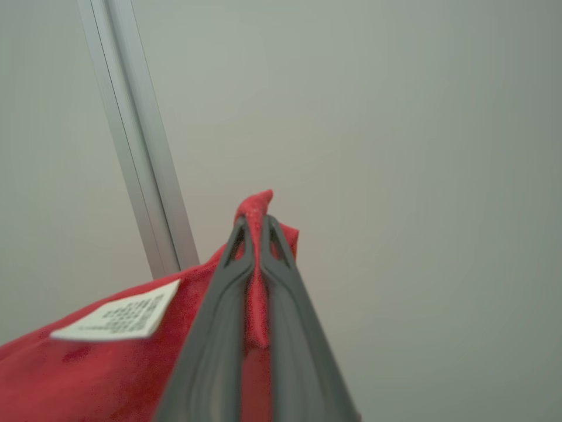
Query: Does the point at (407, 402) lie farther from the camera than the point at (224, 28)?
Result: yes
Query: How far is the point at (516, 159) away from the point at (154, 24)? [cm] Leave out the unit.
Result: 46.9
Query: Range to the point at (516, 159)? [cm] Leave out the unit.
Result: 35.1
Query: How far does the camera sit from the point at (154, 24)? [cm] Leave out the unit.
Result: 33.5
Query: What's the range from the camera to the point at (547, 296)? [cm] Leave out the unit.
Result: 37.3
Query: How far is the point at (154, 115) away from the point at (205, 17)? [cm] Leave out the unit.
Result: 13.3
